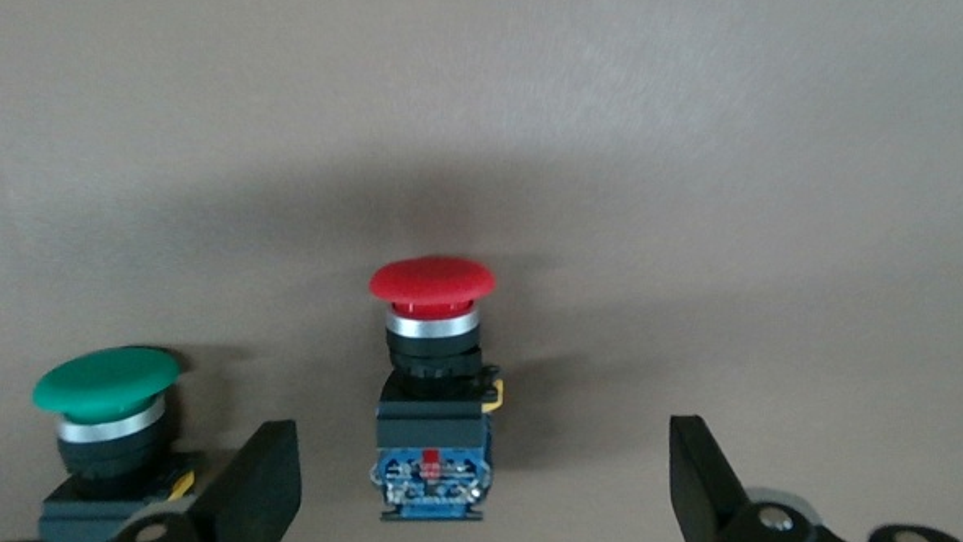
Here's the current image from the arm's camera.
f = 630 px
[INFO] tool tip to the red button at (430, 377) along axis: 0.036 m.
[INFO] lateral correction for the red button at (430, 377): Left.
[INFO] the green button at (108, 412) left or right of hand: Left.
